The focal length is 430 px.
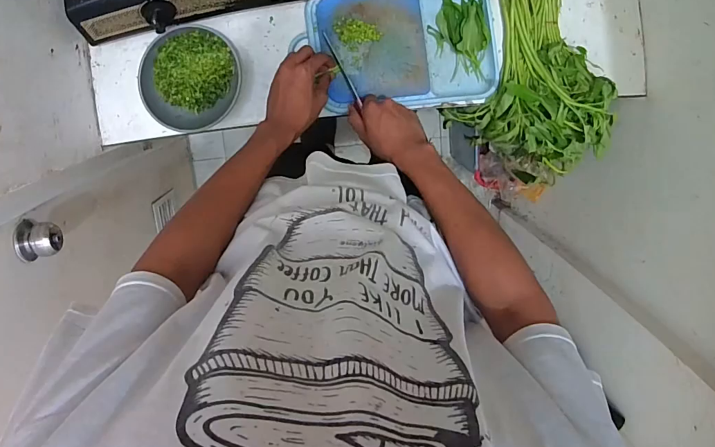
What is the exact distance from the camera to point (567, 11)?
0.656 meters

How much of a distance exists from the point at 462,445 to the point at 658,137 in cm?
81.6

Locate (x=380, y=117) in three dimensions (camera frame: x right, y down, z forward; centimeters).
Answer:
(3.4, -14.7, 58.4)

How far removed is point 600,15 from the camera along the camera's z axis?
2.197 ft

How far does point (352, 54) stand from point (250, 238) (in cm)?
36.3

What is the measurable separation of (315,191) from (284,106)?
0.148 metres

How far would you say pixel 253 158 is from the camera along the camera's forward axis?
0.505m

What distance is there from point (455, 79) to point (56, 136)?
0.639 m

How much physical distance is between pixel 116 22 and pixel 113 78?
123mm

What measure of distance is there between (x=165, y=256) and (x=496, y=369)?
32.1cm

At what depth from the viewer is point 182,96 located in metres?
0.603

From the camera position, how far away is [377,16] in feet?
1.990

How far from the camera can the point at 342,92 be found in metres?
0.648

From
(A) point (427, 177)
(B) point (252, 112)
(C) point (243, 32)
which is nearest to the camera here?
(A) point (427, 177)

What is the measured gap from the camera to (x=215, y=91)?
24.07 inches

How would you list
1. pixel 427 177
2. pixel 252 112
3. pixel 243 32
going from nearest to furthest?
pixel 427 177 → pixel 243 32 → pixel 252 112

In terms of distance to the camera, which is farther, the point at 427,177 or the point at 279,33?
the point at 279,33

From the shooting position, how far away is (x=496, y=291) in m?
0.425

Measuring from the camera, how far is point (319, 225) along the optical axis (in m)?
0.419

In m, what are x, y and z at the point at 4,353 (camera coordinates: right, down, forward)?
(-0.505, 0.213, 0.446)

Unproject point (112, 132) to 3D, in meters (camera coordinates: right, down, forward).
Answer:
(-0.422, -0.152, 0.638)

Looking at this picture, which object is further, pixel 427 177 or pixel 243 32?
pixel 243 32
